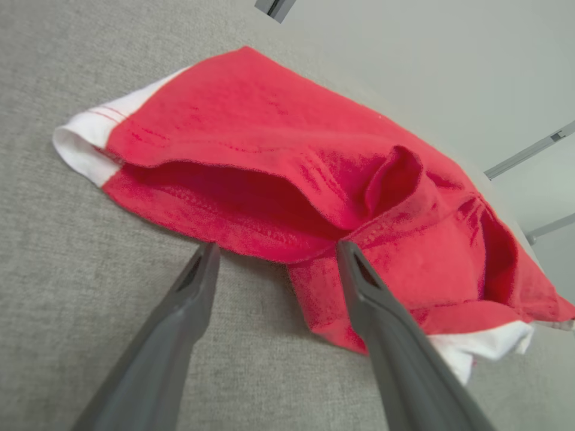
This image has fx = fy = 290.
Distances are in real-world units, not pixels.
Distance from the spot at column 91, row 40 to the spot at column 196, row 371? about 6 inches
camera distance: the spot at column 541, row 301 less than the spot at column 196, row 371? no
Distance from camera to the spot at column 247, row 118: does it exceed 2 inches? yes
